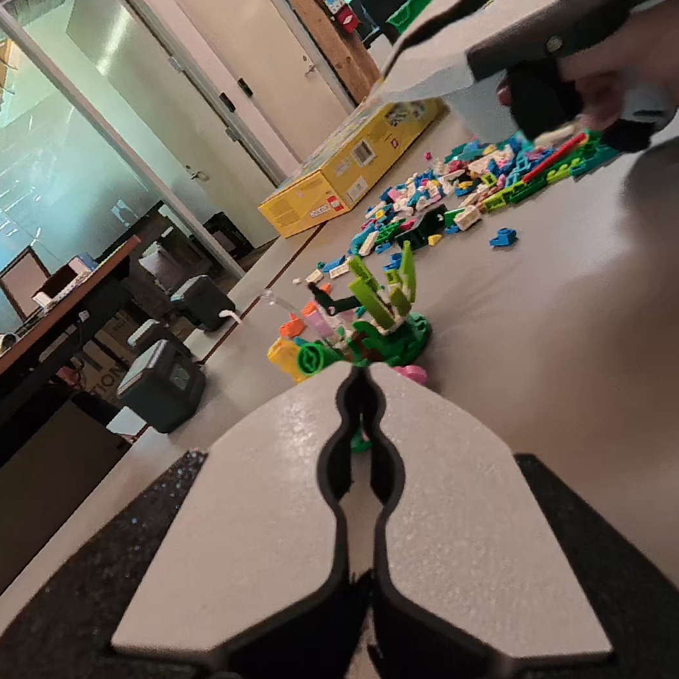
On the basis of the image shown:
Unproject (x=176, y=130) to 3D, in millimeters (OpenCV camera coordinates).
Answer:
(-1428, -1773, 4981)

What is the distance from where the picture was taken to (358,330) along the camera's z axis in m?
0.28

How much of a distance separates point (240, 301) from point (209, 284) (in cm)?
6.0

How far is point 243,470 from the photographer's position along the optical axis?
0.09 m

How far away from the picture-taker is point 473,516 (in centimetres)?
7.9

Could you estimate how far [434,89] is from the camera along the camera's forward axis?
10.38 inches

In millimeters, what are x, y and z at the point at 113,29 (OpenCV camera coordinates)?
(-1755, -2346, 4520)

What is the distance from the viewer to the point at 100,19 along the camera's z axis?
4471mm

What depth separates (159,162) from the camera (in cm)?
491.1

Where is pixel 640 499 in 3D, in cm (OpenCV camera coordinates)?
(8.8, 4.8, 14.5)

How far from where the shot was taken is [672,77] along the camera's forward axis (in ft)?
0.81

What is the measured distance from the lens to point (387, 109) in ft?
2.34

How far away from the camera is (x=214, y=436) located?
1.338ft
